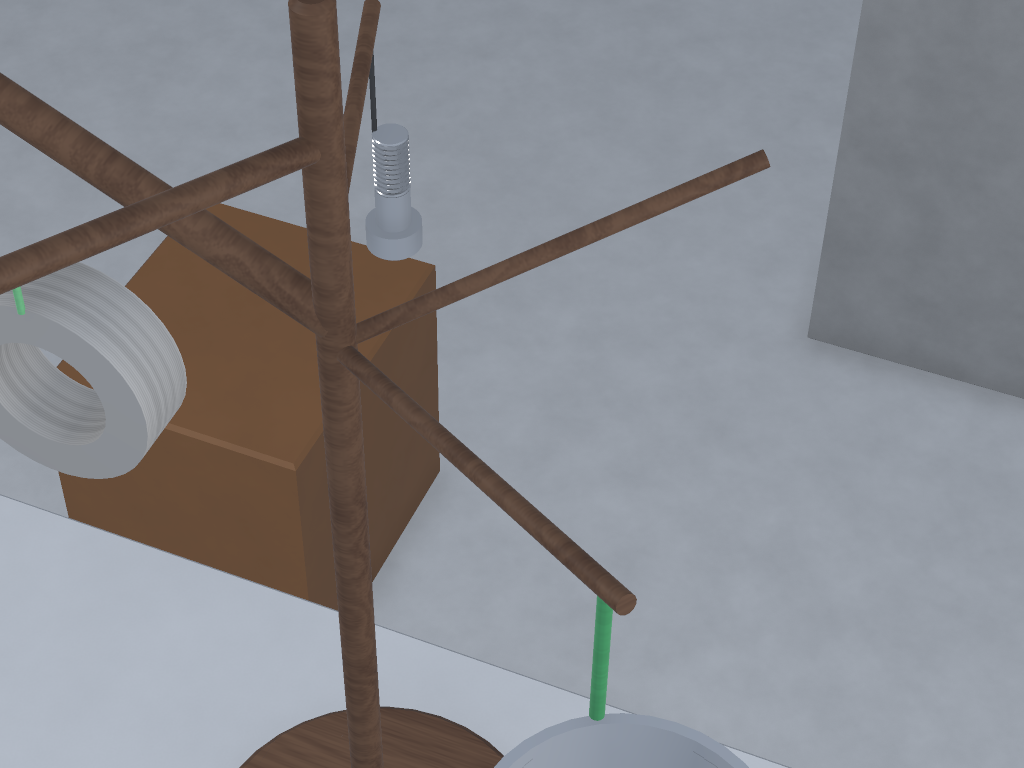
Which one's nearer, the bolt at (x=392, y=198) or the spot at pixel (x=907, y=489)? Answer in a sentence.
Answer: Depth-wise, of the bolt at (x=392, y=198) and the spot at pixel (x=907, y=489), the nearer is the bolt at (x=392, y=198).
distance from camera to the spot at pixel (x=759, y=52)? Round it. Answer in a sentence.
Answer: The camera is separated from the spot at pixel (x=759, y=52) by 2.6m.
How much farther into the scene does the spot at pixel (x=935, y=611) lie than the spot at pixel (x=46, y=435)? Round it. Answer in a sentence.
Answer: Measured from the camera, the spot at pixel (x=935, y=611) sits behind the spot at pixel (x=46, y=435) by 1.5m.
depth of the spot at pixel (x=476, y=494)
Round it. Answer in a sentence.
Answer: The z-distance from the camera to the spot at pixel (x=476, y=494) is 2.0m.
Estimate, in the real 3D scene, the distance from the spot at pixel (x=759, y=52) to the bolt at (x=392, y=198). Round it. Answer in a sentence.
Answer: Taking depth into account, the spot at pixel (x=759, y=52) and the bolt at (x=392, y=198) are 2.1m apart.
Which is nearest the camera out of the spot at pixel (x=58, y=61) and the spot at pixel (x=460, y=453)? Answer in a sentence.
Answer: Of the spot at pixel (x=58, y=61) and the spot at pixel (x=460, y=453), the camera is closer to the spot at pixel (x=460, y=453).
